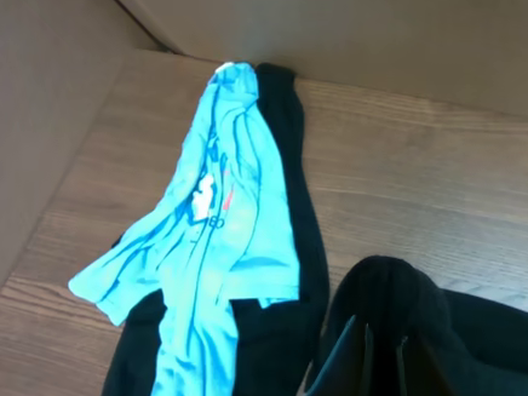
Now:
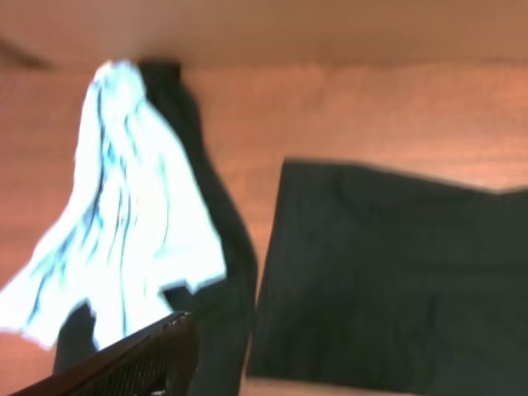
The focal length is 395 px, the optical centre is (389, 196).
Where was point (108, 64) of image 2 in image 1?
[230, 62]
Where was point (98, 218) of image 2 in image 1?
[189, 213]
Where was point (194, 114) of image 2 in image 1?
[299, 126]
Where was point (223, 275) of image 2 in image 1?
[295, 299]
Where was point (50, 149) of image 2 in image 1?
[159, 132]
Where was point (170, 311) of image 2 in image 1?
[235, 325]
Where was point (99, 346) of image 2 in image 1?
[162, 341]
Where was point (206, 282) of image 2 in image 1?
[277, 303]
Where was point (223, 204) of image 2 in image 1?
[308, 225]
